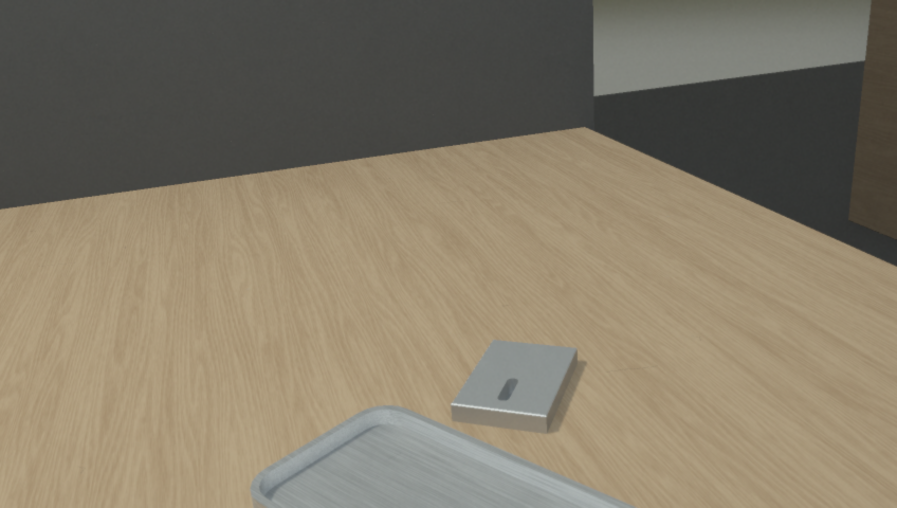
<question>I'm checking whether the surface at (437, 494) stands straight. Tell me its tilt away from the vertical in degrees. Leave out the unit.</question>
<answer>90</answer>
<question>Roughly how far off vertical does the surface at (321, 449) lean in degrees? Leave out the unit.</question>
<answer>2</answer>
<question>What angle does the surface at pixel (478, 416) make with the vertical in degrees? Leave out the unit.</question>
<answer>0</answer>
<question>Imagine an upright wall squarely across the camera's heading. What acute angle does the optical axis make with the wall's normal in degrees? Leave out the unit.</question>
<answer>21</answer>
